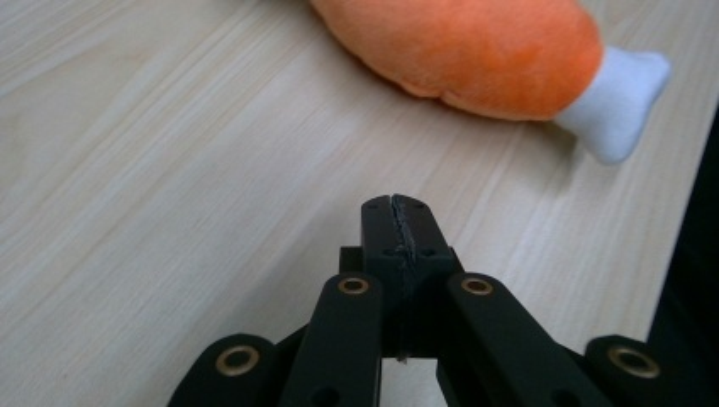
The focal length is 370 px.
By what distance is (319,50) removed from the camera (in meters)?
0.18

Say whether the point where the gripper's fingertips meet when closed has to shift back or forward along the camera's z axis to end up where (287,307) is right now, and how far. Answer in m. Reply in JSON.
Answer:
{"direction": "forward", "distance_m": 0.022}

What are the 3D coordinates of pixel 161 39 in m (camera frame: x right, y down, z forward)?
(-0.091, -0.075, 0.167)

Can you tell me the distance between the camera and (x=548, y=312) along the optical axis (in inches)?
5.75

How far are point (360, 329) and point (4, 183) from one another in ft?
0.52

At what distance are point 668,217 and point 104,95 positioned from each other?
0.26 m

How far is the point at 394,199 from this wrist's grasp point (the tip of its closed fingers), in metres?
0.009

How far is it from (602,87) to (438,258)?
116mm

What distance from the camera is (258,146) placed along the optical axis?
15.5 cm

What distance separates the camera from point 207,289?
0.439 feet

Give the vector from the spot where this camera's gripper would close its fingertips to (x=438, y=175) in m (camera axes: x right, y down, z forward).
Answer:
(0.025, -0.020, 0.047)

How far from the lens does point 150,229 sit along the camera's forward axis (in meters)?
0.14

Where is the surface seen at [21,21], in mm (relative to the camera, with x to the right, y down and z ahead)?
(-149, -81, 162)

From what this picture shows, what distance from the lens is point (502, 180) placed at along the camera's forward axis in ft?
0.54

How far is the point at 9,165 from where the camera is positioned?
0.14 meters

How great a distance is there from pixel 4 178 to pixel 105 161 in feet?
0.12

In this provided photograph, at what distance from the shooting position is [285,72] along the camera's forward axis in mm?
170

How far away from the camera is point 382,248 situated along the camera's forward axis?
0.08m

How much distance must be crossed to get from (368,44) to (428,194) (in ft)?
0.22

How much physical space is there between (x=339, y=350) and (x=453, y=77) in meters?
0.12

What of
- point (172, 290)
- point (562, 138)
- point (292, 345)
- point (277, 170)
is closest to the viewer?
point (292, 345)

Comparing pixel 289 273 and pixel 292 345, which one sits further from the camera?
pixel 289 273

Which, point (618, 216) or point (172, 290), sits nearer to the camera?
point (172, 290)

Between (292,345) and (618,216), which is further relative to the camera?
(618,216)

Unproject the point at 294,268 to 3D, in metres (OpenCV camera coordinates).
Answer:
(-0.025, 0.025, 0.140)

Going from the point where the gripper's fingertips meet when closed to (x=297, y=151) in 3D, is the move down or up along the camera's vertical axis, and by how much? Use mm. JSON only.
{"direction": "up", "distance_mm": 30}

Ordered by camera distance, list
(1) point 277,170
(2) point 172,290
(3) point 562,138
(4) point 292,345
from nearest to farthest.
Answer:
1. (4) point 292,345
2. (2) point 172,290
3. (1) point 277,170
4. (3) point 562,138
